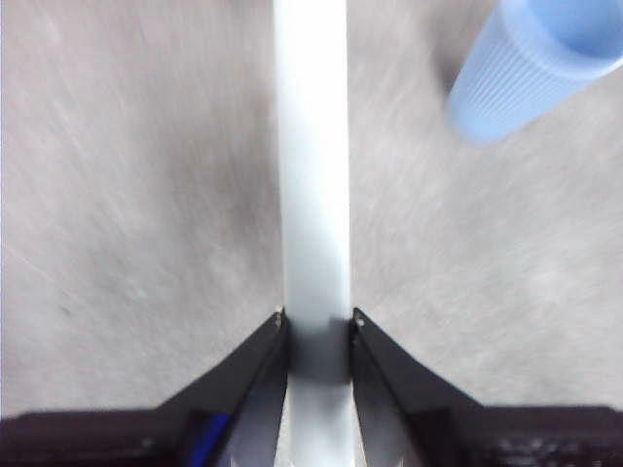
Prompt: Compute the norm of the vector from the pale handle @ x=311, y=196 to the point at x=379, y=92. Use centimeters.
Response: 24.9

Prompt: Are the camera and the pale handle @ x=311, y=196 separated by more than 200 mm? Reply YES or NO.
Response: NO

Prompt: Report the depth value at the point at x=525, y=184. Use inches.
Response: 13.1

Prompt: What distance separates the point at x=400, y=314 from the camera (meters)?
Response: 0.294

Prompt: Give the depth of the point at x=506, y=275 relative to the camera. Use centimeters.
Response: 31.2

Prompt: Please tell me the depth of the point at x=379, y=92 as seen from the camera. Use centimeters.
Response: 33.6

